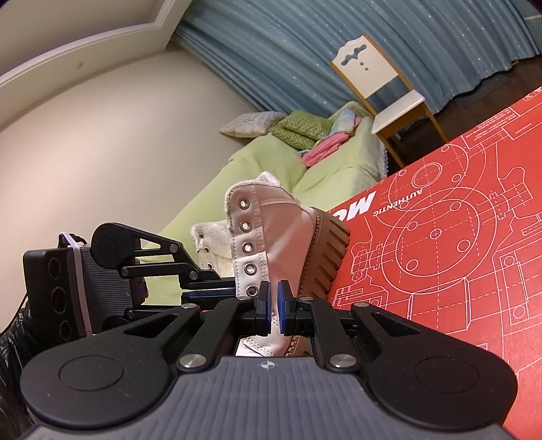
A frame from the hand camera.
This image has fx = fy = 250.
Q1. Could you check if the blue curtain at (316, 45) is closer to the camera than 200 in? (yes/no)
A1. Yes.

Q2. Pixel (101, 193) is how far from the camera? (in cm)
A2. 133.9 cm.

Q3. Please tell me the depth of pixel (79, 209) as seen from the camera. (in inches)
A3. 48.0 in.

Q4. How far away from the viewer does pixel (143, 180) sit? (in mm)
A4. 1546 mm.

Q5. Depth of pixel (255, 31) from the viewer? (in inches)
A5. 74.1 in.

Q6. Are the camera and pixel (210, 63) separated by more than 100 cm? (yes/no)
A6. Yes.

